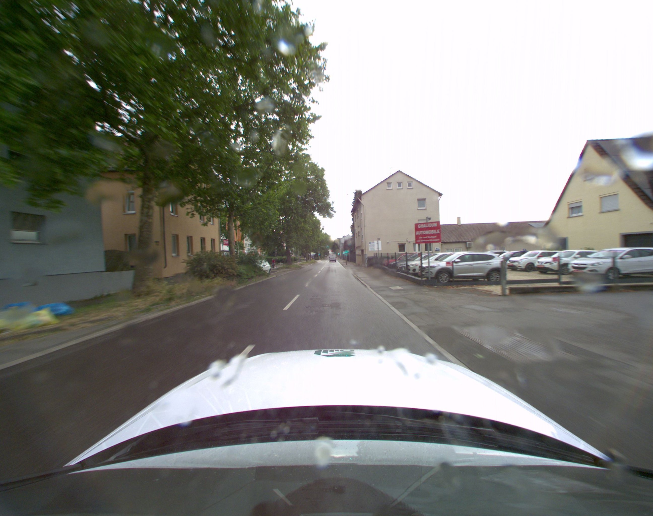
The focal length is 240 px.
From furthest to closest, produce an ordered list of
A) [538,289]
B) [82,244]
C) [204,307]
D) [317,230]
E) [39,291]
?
[317,230]
[82,244]
[39,291]
[538,289]
[204,307]

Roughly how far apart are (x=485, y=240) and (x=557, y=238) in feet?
35.9

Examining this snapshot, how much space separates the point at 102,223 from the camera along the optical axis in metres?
12.4

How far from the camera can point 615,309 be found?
615 centimetres

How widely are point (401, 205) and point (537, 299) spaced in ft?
88.0

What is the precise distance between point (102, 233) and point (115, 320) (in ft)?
30.4

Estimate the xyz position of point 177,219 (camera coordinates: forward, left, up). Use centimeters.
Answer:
(1859, 1166, 275)

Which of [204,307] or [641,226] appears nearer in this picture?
[204,307]

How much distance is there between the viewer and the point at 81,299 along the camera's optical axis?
37.3ft

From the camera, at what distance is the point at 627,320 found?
5.14m

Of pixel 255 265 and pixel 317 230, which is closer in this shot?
pixel 255 265

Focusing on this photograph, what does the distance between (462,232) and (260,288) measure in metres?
33.7

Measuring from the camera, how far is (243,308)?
303 inches

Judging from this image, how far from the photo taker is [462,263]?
41.6 feet

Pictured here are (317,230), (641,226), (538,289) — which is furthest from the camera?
(317,230)

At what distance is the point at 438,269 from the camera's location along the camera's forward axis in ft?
41.5

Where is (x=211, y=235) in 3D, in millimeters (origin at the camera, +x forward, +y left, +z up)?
(23661, 11594, 2000)

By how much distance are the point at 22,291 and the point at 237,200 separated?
29.5ft

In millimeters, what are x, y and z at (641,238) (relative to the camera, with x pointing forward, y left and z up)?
(17032, -21661, 1217)

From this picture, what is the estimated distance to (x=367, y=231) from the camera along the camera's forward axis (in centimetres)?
3311

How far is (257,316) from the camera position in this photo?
6.63 meters

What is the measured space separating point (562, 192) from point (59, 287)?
117ft

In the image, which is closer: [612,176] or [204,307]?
[204,307]
